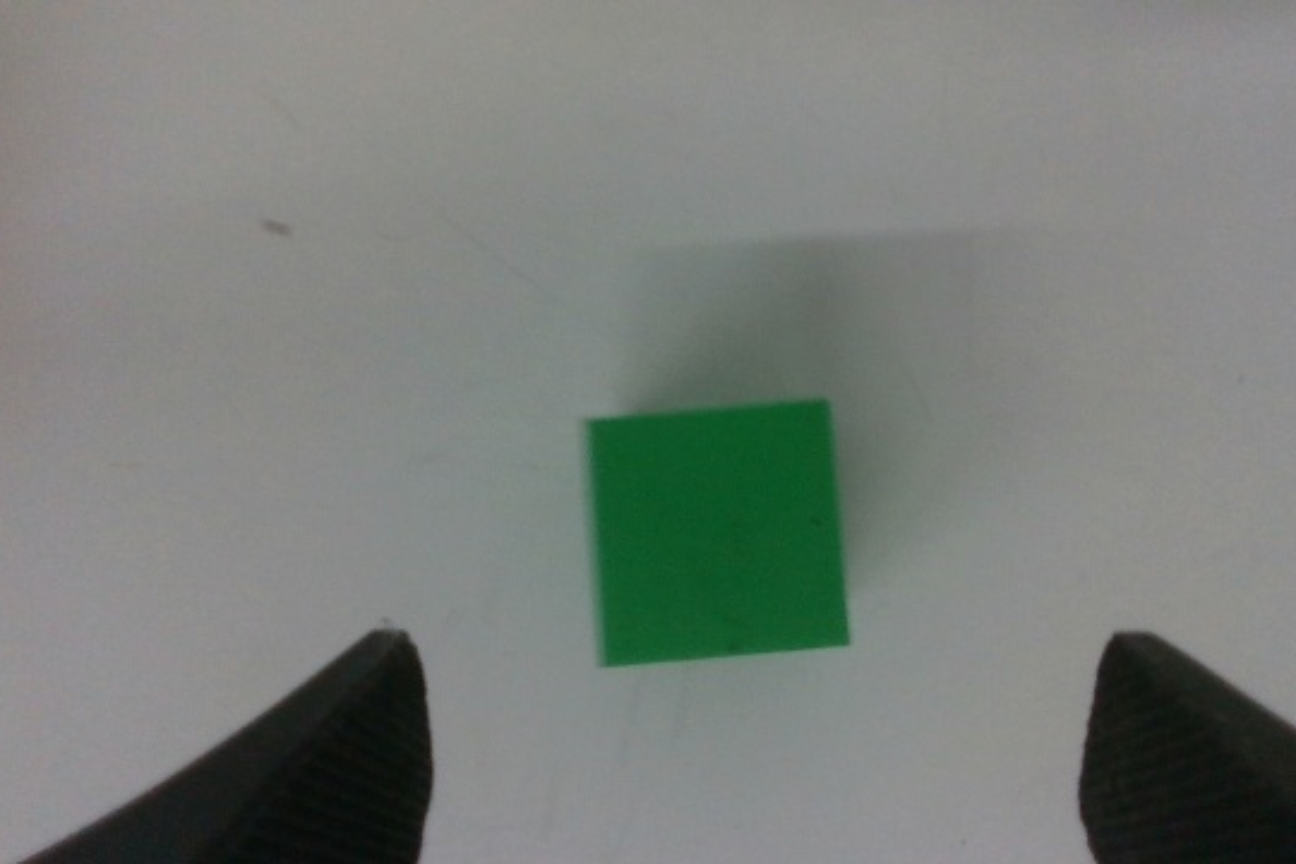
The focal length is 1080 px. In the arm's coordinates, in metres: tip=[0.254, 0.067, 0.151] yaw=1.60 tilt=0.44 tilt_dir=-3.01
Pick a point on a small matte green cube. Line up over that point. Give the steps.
Small matte green cube: pixel (709, 478)
Going straight down, the gripper lands at: (754, 626)
Error right in the image ≈ -0.009 m
Error up in the image ≈ 0.029 m
Image right, in the arm's axes = (cos(yaw), sin(yaw)) = (cos(1.60), sin(1.60)) = (-0.029, 1.000)
Image up, in the arm's axes = (-sin(yaw), cos(yaw)) = (-1.000, -0.029)
Move = error right × image right + error up × image up = -0.009 × (-0.029, 1.000) + 0.029 × (-1.000, -0.029) = (-0.029, -0.010) m
New position = tip + move = (0.254, 0.067) + (-0.029, -0.010) = (0.225, 0.057) m
Length of the move = √((-0.029)² + (-0.010)²) = 0.031 m
Already lined up (within 0.02 m)? 0.031 ≥ 0.02, so no
